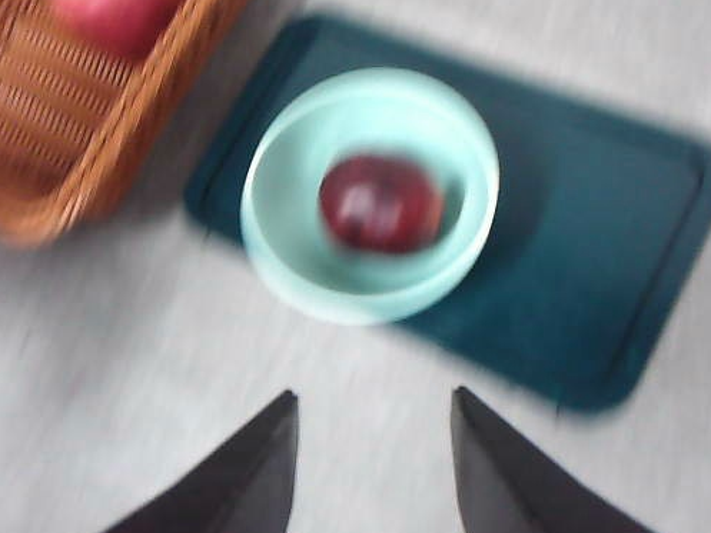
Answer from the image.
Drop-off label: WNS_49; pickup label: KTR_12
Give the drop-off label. WNS_49
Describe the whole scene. A light teal bowl holding a shiny dark-red, fruit-like object sits partly on a dark teal rectangular tray, on a pale grey surface. Part of an orange-brown woven basket with a reddish-pink object in it is at the top left. Two dark gripper fingers reach in from the bottom edge.
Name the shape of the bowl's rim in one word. Round
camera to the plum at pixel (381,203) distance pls 294mm
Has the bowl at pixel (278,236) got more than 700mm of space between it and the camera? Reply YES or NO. NO
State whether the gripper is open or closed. The gripper is open.
